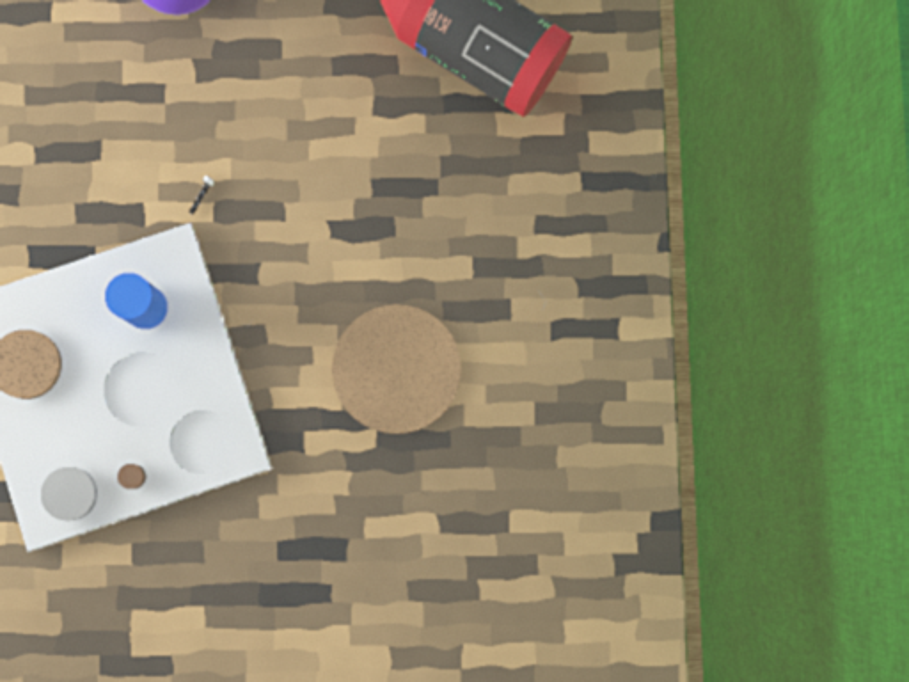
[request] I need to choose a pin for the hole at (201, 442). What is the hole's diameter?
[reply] 4.4 centimeters.
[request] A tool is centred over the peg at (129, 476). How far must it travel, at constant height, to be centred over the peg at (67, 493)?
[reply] 4.4 centimeters.
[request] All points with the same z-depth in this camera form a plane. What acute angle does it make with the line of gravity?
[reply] 83 deg.
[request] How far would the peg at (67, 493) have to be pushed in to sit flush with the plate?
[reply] 0.9 centimeters.
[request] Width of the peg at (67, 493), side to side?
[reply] 3.7 centimeters.
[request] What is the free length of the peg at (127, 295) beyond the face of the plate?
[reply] 5.4 centimeters.
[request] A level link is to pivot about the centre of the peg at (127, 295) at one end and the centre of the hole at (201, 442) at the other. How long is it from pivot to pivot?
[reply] 10.3 centimeters.
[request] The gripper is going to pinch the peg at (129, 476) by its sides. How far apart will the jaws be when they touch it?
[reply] 1.8 centimeters.
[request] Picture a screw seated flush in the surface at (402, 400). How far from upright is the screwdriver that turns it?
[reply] 0 deg.
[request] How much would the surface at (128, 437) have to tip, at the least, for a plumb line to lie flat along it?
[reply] 90 deg.
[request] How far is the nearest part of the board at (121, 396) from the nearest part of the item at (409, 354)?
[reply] 5.9 centimeters.
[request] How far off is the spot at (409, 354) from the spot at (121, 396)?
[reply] 20.3 centimeters.
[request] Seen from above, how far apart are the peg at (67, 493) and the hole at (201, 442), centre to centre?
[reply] 9.6 centimeters.
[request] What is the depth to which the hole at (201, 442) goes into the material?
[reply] 0.5 centimeters.
